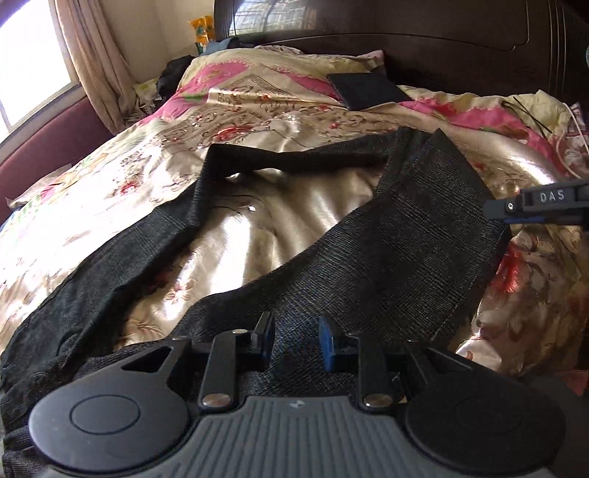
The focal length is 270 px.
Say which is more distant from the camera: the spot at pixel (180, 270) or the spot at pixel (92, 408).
spot at pixel (180, 270)
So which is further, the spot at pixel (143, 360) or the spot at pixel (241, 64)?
spot at pixel (241, 64)
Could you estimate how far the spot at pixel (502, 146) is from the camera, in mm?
317
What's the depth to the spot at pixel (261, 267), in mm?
275
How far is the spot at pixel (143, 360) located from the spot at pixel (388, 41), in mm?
923
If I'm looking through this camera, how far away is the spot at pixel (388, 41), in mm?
605
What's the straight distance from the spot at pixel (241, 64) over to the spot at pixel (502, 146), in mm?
768
